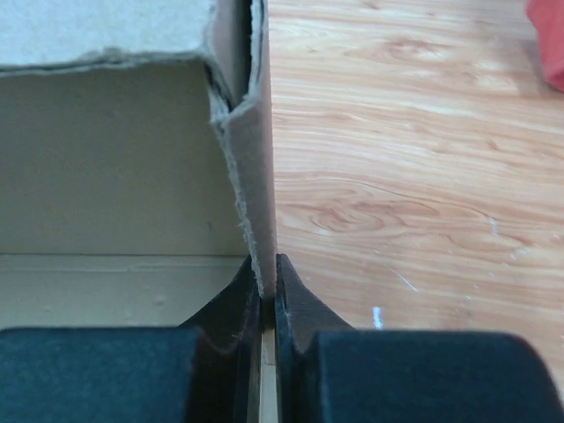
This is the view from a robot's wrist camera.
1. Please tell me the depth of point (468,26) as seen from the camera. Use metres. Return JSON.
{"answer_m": 0.360}
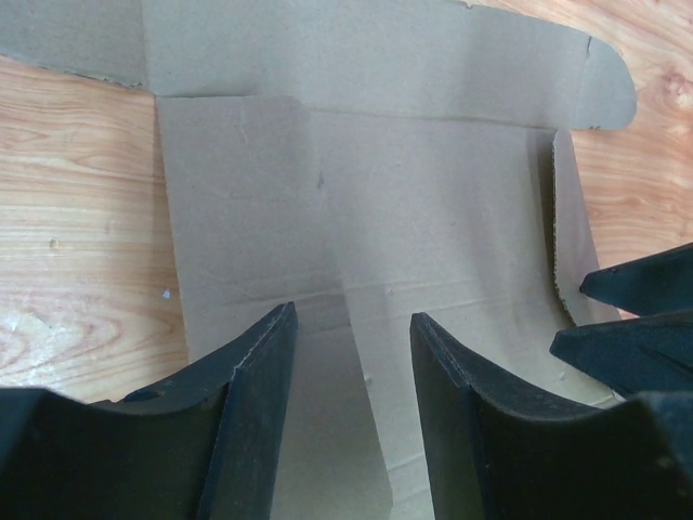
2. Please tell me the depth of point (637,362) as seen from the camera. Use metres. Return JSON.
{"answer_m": 0.170}
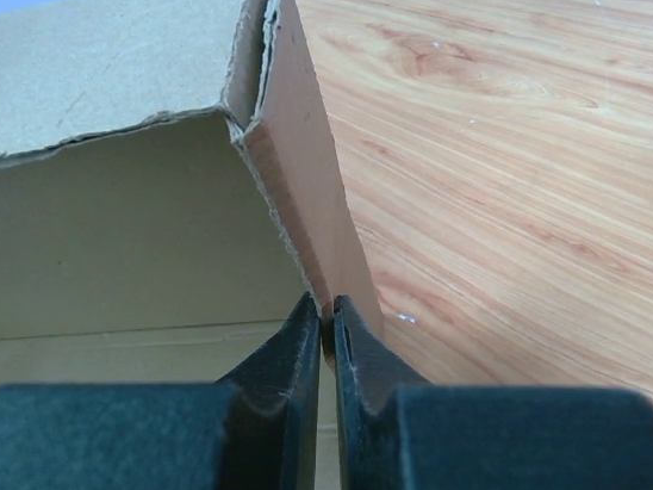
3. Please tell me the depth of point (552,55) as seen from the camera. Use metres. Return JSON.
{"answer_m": 0.353}
